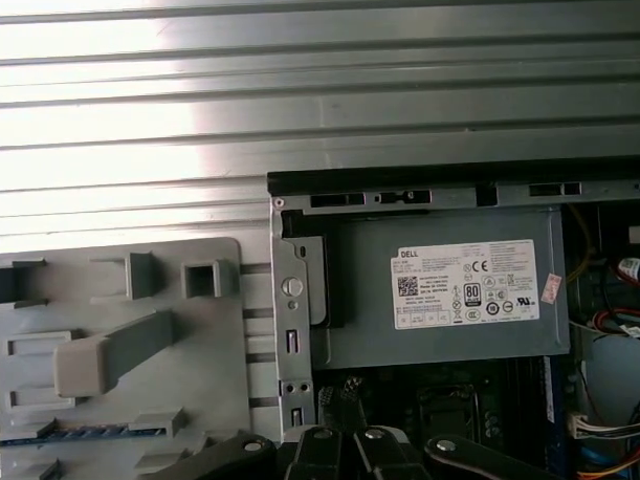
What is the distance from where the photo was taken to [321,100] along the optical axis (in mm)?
379

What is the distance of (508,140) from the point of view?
38.3 cm

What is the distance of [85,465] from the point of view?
35.3 cm

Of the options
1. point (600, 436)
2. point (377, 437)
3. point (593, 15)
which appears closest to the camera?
point (377, 437)

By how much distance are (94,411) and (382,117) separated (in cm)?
36.5

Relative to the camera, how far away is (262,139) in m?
0.38

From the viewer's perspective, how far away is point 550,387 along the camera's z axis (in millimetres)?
336

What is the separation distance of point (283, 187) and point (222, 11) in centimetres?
26.4

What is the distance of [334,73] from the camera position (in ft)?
1.25

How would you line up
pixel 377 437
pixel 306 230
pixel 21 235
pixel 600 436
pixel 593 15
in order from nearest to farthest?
pixel 377 437
pixel 306 230
pixel 600 436
pixel 21 235
pixel 593 15

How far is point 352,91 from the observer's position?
38.0 centimetres

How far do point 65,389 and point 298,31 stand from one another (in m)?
0.34

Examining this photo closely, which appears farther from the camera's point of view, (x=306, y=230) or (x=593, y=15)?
(x=593, y=15)

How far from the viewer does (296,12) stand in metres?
0.38

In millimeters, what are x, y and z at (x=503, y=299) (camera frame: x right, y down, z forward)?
(97, 31, 219)

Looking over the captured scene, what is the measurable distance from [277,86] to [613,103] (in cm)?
31.3

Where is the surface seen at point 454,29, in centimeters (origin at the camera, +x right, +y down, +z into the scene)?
(12.5, -19.5, 38.6)

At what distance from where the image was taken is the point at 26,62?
37.2 cm

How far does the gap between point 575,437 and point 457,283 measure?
22.8cm

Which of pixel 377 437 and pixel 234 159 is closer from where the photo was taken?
pixel 377 437

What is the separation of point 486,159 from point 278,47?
0.22m

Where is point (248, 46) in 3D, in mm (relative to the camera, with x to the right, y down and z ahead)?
(-65, -177, 379)

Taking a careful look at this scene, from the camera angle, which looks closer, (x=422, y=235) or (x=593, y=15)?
(x=422, y=235)
